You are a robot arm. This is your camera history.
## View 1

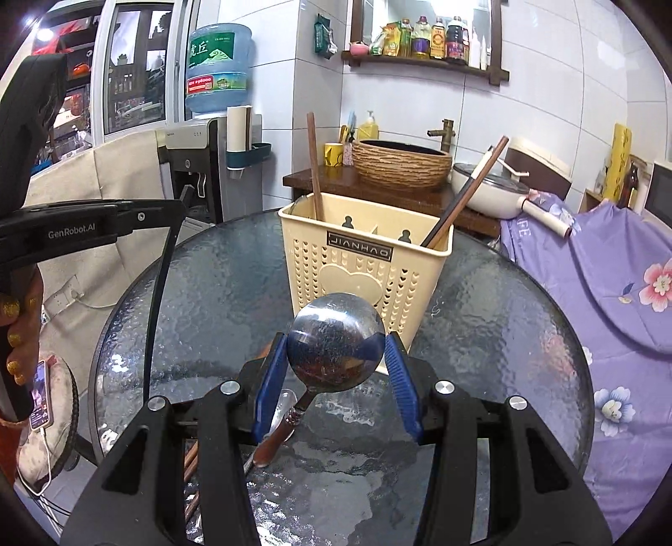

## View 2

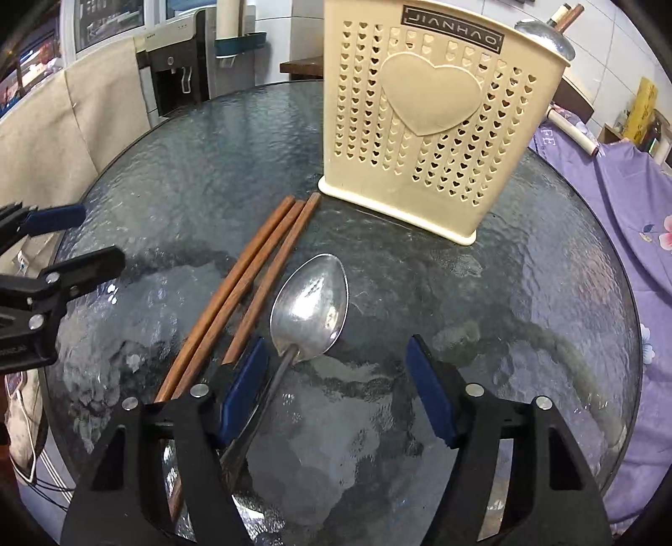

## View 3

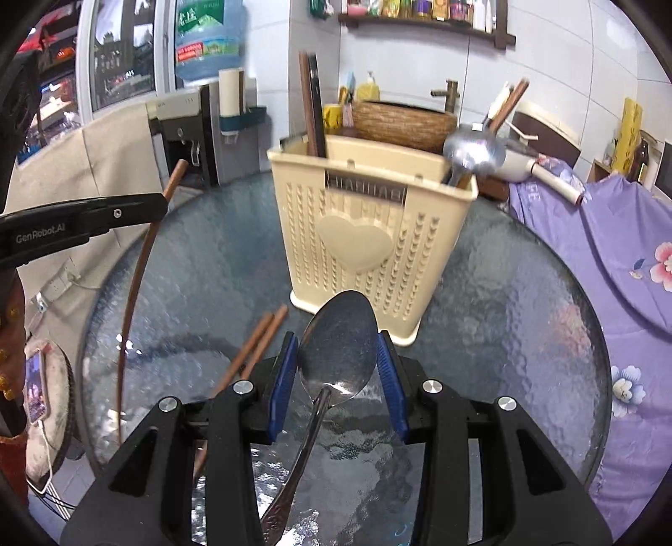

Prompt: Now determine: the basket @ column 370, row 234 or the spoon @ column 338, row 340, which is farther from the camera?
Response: The basket

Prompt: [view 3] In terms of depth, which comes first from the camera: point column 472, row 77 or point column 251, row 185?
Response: Point column 251, row 185

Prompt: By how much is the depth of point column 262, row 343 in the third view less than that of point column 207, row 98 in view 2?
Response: 42.4 centimetres

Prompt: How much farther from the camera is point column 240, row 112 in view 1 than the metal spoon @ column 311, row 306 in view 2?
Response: 58.7 centimetres

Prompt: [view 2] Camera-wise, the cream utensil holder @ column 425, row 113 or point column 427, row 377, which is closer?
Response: Point column 427, row 377

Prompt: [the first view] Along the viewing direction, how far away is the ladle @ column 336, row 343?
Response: Around 11.8 centimetres

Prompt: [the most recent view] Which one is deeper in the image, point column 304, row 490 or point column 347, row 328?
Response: Point column 304, row 490

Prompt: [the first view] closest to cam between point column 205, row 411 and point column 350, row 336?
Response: Point column 205, row 411

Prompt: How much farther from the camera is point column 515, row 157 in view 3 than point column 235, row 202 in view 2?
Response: 35.4 centimetres

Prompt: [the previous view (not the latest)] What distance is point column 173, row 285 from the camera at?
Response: Around 14.4 centimetres

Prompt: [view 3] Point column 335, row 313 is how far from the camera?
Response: Around 11.7 centimetres

